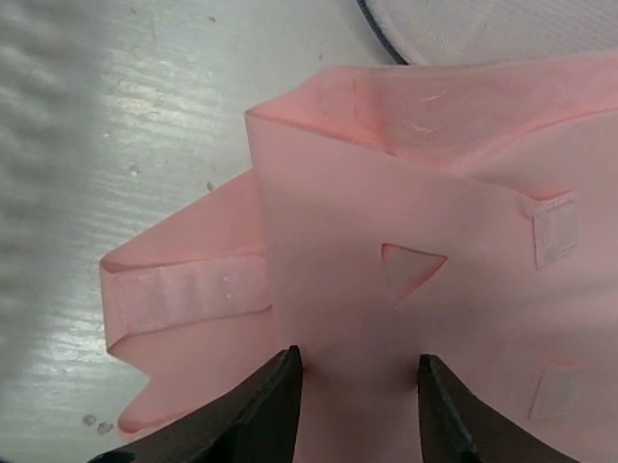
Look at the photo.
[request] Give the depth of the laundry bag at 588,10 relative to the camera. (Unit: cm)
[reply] 19.1 cm
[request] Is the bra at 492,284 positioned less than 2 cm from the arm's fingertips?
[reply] no
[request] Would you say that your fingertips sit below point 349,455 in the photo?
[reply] no
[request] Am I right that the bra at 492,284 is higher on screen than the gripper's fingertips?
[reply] yes
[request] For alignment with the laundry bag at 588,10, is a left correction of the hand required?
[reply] no
